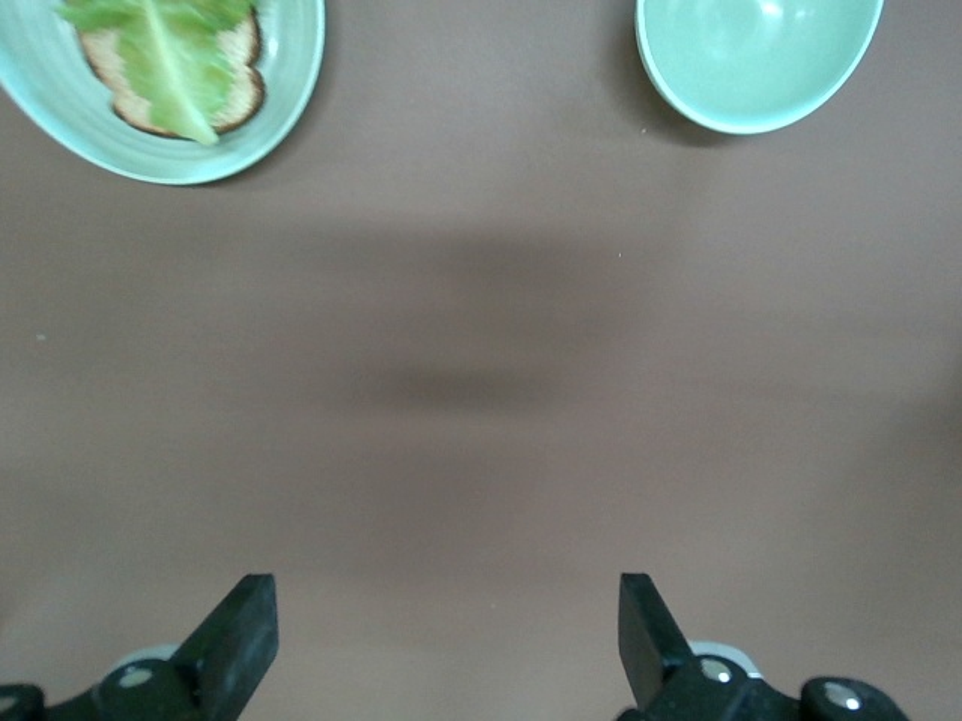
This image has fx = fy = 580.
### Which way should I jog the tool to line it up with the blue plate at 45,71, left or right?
Going by the photo, left.

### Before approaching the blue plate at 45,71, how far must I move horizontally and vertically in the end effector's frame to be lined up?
The gripper should go 0.256 m left and 0.224 m up.

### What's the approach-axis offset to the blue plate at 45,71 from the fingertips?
0.206 m forward.

